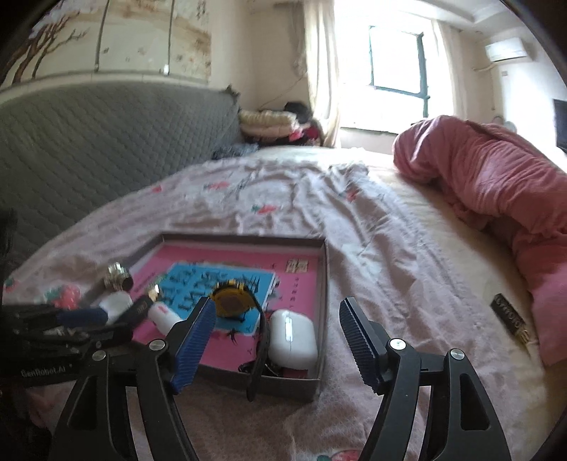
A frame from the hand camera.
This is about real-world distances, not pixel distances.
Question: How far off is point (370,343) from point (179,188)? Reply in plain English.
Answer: Measured point to point, point (179,188) and point (370,343) are 77.5 cm apart.

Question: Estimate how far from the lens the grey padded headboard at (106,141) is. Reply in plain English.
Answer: In camera coordinates, the grey padded headboard at (106,141) has a depth of 59.7 cm.

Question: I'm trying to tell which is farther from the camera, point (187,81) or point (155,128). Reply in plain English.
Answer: Of the two, point (187,81) and point (155,128), the farther is point (187,81).

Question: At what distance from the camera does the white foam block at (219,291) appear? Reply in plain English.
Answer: I can't spot any white foam block.

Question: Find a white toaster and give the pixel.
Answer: The camera can't see the white toaster from here.

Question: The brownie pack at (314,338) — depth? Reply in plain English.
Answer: I can't find the brownie pack in this picture.

